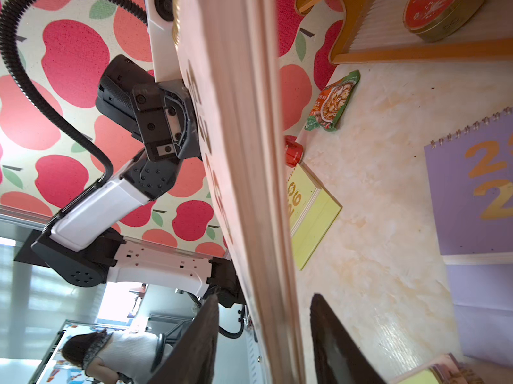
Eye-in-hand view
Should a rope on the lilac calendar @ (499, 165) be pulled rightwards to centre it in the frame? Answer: No.
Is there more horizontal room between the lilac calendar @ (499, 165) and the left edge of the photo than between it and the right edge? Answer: Yes.
